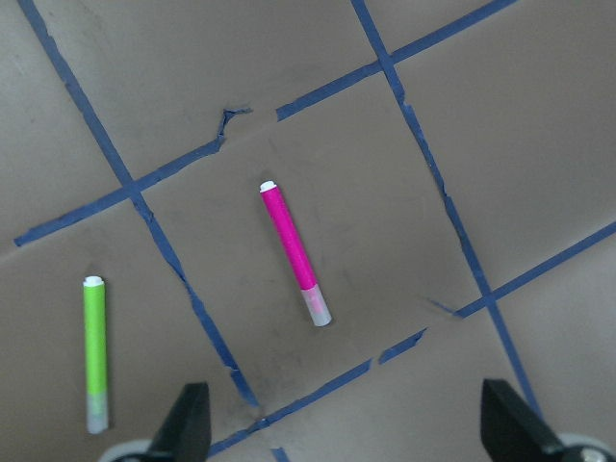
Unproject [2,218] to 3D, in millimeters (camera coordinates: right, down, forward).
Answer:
(-250, -7, 356)

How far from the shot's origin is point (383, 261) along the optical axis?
40.4cm

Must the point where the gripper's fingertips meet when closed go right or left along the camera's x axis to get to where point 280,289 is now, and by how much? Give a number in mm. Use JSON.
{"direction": "left", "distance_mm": 40}

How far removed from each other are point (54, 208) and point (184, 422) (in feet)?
1.005

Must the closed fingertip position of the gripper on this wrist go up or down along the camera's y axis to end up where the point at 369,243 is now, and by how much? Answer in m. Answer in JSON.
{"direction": "up", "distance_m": 0.047}

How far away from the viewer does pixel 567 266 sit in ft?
1.404

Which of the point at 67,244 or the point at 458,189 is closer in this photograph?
the point at 67,244

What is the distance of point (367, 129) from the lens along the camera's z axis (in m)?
0.388

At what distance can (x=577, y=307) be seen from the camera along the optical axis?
0.434 m

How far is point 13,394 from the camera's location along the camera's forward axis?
37.2 cm

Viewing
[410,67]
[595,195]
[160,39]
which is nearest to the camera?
[160,39]

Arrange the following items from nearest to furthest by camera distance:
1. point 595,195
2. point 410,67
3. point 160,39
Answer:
point 160,39 → point 410,67 → point 595,195

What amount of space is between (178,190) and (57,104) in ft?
0.374

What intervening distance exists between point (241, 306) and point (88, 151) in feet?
0.589

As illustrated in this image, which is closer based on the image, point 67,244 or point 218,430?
point 67,244

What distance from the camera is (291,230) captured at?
0.380m

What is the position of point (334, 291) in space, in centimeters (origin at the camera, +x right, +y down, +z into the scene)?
(1.9, 5.7, 40.1)

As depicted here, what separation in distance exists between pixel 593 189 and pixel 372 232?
0.717ft

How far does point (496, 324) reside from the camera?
42.5cm

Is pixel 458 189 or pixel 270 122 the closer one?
pixel 270 122

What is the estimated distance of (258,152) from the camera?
0.378 m

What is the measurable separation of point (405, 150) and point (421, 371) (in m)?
0.206

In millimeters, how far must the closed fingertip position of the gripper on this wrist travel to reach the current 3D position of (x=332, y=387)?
265

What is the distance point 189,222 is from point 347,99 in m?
0.172

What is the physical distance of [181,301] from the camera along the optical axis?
0.383 m

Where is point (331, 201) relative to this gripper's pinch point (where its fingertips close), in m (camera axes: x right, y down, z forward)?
(0.005, -0.084, 0.232)

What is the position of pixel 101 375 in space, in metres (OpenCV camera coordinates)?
(-0.178, 0.124, 0.372)
